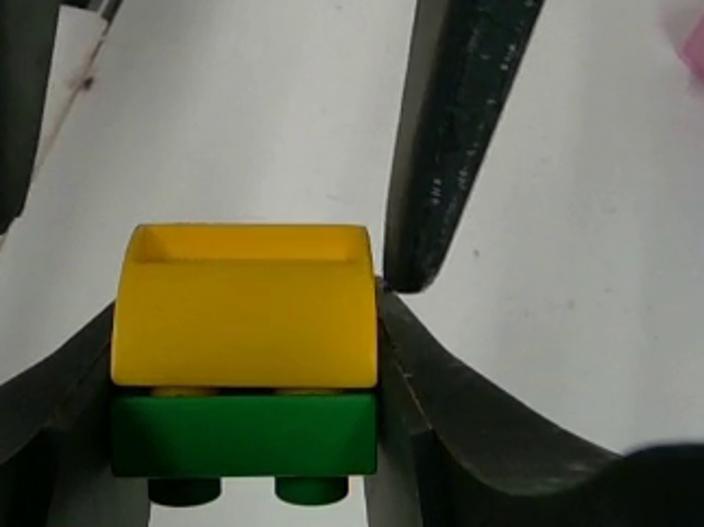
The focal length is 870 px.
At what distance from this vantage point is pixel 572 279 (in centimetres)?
41.4

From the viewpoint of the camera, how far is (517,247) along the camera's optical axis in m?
0.42

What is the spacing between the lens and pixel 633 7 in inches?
19.41

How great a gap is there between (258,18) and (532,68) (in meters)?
0.15

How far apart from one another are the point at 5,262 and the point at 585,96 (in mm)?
306

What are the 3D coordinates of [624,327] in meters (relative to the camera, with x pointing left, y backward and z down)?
(-0.123, -0.405, 0.028)

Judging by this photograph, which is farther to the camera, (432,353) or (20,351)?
(20,351)

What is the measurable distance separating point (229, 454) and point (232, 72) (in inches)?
14.48

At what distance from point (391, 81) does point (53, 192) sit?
18.3 cm

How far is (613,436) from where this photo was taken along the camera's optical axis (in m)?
0.38

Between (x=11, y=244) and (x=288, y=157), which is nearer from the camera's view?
(x=11, y=244)

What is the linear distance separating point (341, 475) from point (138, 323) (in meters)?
0.03

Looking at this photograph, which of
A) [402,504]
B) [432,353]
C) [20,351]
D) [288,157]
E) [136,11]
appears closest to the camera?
[402,504]

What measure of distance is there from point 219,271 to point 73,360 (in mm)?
21

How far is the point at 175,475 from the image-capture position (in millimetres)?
106

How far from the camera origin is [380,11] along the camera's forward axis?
18.71 inches

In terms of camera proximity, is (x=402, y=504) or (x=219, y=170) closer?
(x=402, y=504)

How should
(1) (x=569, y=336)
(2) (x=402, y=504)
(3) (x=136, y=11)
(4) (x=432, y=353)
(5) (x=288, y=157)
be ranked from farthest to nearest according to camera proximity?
(3) (x=136, y=11), (5) (x=288, y=157), (1) (x=569, y=336), (4) (x=432, y=353), (2) (x=402, y=504)

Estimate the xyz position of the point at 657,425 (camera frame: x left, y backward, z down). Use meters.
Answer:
(-0.130, -0.386, 0.069)

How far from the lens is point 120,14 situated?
459 mm

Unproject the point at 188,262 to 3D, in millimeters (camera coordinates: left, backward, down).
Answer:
(21, -109, 0)

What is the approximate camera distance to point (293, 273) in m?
0.11

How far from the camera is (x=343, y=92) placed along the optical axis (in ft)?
1.47
